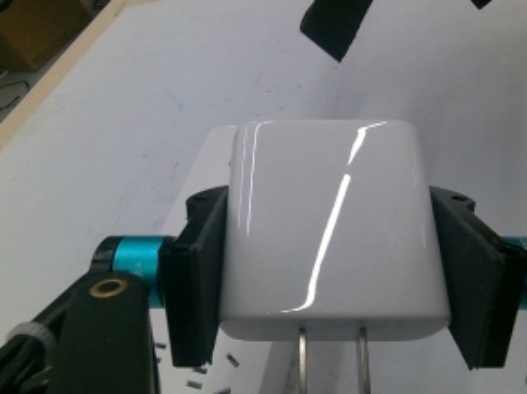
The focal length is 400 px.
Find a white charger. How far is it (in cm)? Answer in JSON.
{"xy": [335, 269], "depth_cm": 7.2}
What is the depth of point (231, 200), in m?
0.081
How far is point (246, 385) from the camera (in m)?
0.166
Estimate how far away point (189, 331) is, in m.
0.066
